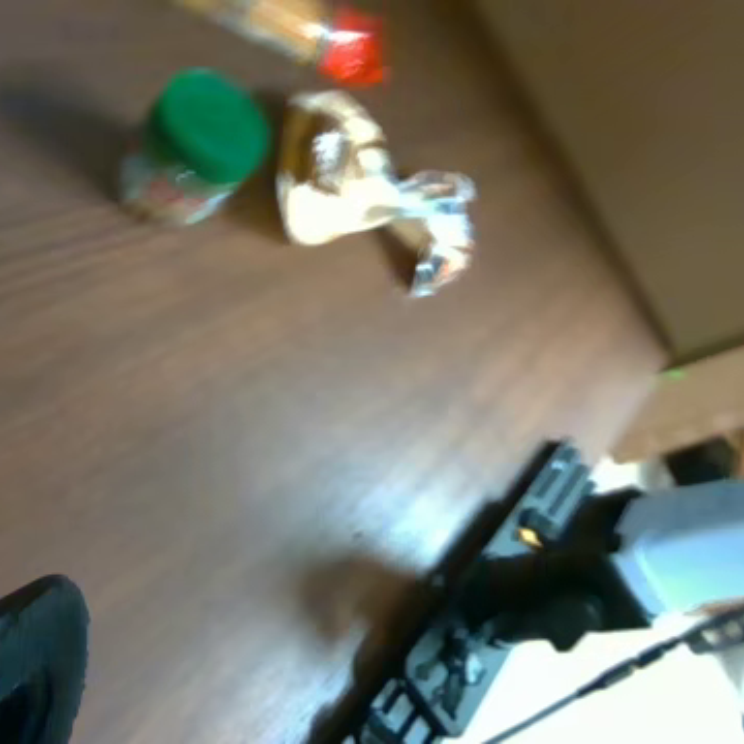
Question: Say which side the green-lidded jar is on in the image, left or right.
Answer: left

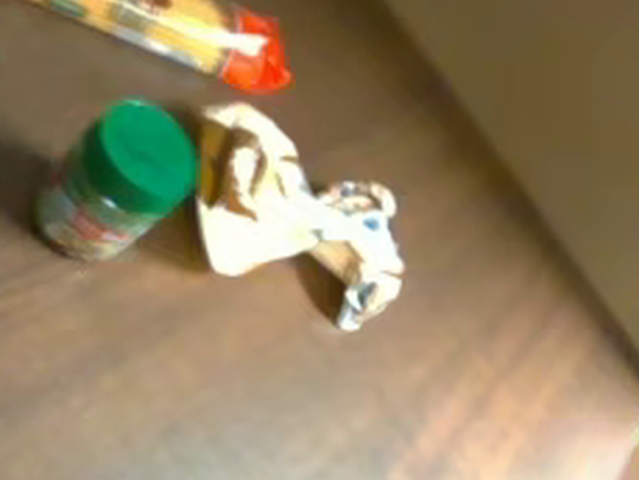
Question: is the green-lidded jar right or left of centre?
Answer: left

